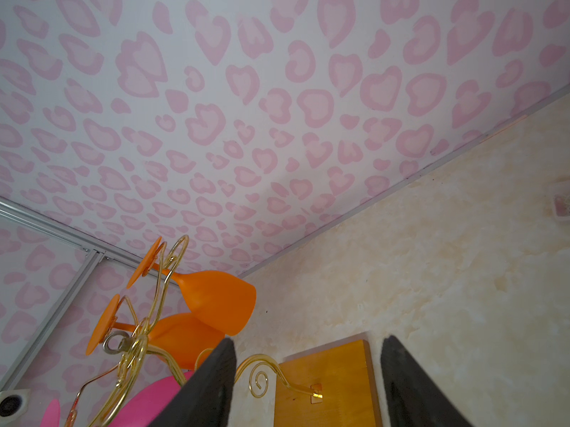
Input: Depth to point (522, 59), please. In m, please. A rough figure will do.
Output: Roughly 0.35 m from the viewpoint.
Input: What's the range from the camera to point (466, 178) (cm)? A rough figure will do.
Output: I'd estimate 41 cm.
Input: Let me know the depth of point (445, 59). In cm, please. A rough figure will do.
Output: 37 cm from the camera.
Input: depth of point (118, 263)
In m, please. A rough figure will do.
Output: Maybe 0.86 m.
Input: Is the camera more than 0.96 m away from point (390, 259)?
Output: Nope.
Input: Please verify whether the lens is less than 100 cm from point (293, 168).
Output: Yep.
